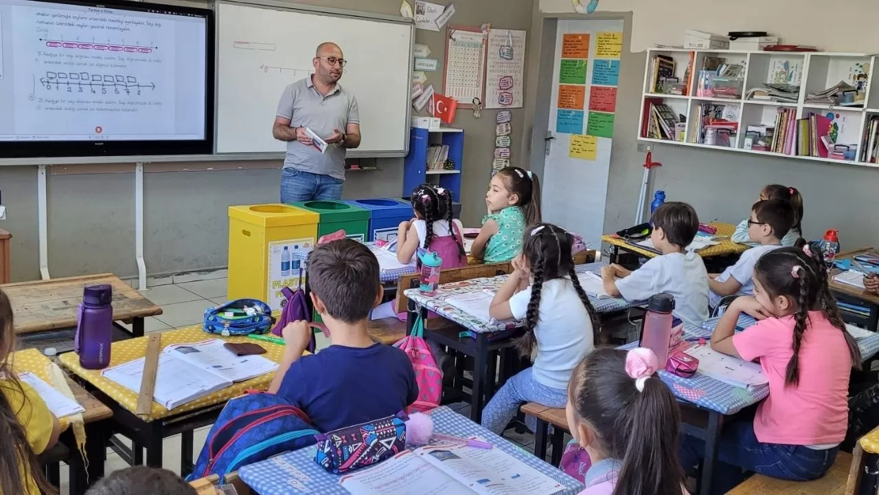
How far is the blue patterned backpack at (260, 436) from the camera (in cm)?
171.4
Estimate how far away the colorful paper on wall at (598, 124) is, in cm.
716.8
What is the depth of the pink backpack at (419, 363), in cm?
243.0
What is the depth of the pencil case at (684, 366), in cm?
247.1
